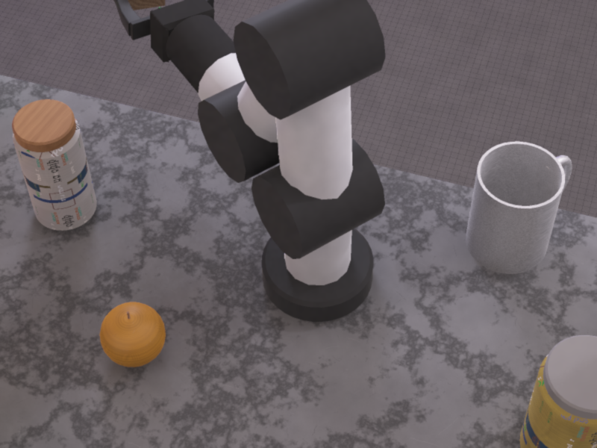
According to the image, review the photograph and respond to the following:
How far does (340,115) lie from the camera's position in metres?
1.05

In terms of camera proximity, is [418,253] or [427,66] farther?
[427,66]

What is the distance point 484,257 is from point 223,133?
32.3 cm

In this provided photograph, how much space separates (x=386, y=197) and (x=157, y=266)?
0.27 metres

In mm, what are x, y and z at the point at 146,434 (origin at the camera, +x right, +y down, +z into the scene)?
(-149, 207, 1156)

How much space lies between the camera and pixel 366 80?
2740 millimetres

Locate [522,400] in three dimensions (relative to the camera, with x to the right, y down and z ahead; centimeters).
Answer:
(22.3, 17.6, 117.5)

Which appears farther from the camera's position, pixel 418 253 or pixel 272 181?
pixel 418 253

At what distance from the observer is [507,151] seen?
1241 millimetres

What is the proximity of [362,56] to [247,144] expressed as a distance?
0.18 metres

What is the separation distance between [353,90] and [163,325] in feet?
5.27

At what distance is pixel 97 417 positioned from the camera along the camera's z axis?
3.833 ft

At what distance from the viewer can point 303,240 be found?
1.11 metres

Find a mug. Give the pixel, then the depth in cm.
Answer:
(510, 225), 120.5 cm

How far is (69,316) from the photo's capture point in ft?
4.08

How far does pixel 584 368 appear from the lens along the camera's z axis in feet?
3.39

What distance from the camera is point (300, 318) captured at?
123.0 cm

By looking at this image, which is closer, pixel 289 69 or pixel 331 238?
pixel 289 69
